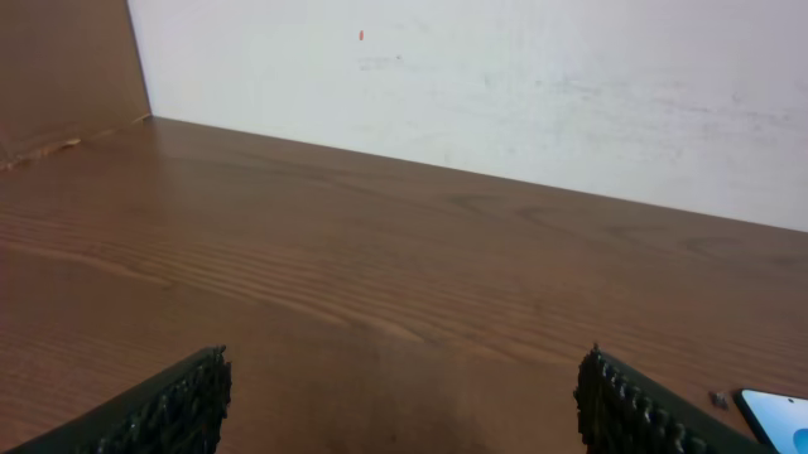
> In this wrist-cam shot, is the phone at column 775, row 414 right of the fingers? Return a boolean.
True
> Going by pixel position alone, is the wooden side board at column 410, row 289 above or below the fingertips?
Above
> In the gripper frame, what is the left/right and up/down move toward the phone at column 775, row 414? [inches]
10 inches right and 7 inches down
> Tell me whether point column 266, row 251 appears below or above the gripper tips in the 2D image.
Above
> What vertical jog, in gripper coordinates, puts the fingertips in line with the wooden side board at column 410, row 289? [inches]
6 inches down
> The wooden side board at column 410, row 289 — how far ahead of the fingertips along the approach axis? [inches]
9 inches
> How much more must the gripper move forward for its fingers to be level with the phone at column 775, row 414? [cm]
13 centimeters
